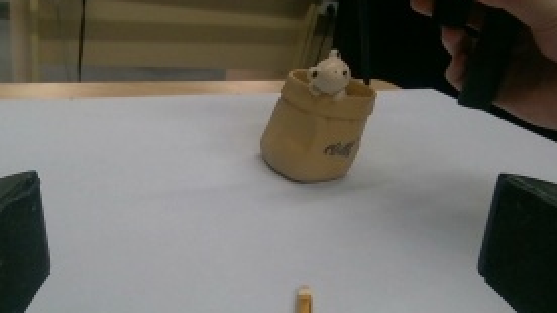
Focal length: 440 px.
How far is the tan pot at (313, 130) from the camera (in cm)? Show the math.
Actual size ≈ 7.8 cm
Opposite edges: (273, 111), (360, 142)
Size in pixels = √((360 − 273)² + (142 − 111)²) = 92 px
Distance = focal length × actual size ÷ size in pixels = 440 × 7.8 ÷ 92 = 37.3 cm
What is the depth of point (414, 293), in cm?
26.9
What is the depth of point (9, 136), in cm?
35.0
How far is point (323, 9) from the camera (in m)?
1.92
